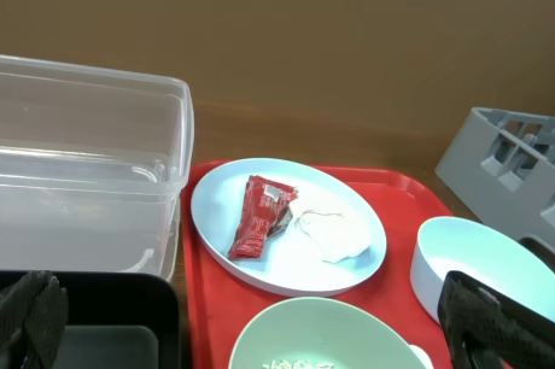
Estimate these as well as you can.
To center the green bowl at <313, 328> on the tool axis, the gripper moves 4.1 centimeters to the right and 15.0 centimeters down.
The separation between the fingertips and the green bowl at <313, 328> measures 19.3 centimeters.
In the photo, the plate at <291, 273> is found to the right of the gripper.
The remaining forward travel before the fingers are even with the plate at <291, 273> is 17.9 centimeters.
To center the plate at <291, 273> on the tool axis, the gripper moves 3.2 centimeters to the right and 16.1 centimeters down.
